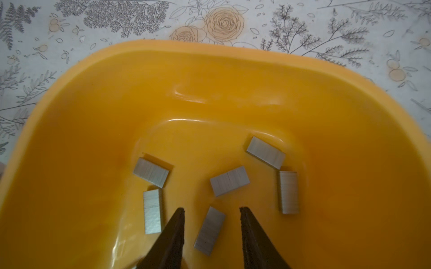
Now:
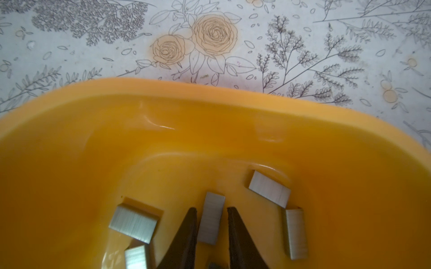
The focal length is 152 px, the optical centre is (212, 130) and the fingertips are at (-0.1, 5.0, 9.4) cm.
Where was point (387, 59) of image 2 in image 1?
[396, 39]
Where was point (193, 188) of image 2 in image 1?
[200, 149]
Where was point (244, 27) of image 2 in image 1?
[250, 16]
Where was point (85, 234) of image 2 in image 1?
[115, 174]
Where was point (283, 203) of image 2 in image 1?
[277, 165]
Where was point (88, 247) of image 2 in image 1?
[117, 184]
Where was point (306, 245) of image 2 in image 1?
[298, 203]
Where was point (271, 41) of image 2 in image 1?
[275, 27]
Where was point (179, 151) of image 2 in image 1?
[190, 116]
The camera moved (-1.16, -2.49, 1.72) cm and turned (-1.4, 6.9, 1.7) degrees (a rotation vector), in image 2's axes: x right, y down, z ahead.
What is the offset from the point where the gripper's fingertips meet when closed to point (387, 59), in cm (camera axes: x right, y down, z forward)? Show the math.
Same point in image 1: (396, 39)
Lens distortion: small
Corrected for the turn = (396, 39) rotated by (1.4, -6.9, -1.7) degrees = (356, 41)
Parallax in x = 356 - 387 = -31 px
Pixels from centre = 356 - 212 = 144 px
Depth = (focal length * move right - pixels from centre * move ahead) / parallax = (152 * (-1.16) - 144 * 1.72) / (-31) = (-176.32 - 247.68) / (-31) = -424 / (-31) = 13.7 cm
Right of the camera: about 15.9 cm
Down from the camera: about -6.0 cm
Offset = (right, down, depth) - fingertips = (15.9, -6.0, 13.7) - (-0.1, 5.0, 9.4) = (16.0, -11.0, 4.3) cm
Would the fingertips close on that exact spot? no
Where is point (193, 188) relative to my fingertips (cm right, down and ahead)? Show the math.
Same point in image 1: (200, 149)
Lens distortion: small
Corrected for the turn = (200, 149) rotated by (1.4, -6.9, -1.7) degrees = (182, 146)
Parallax in y = 146 - 188 = -42 px
Pixels from centre = 146 - 130 = 16 px
Depth = (focal length * move down - pixels from centre * move ahead) / parallax = (152 * (-2.49) - 16 * 1.72) / (-42) = (-378.48 - 27.52) / (-42) = -406 / (-42) = 9.7 cm
Right of the camera: about -1.2 cm
Down from the camera: about 3.5 cm
Offset = (right, down, depth) - fingertips = (-1.2, 3.5, 9.7) - (-0.1, 5.0, 9.4) = (-1.1, -1.5, 0.3) cm
Would the fingertips close on that exact spot? maybe
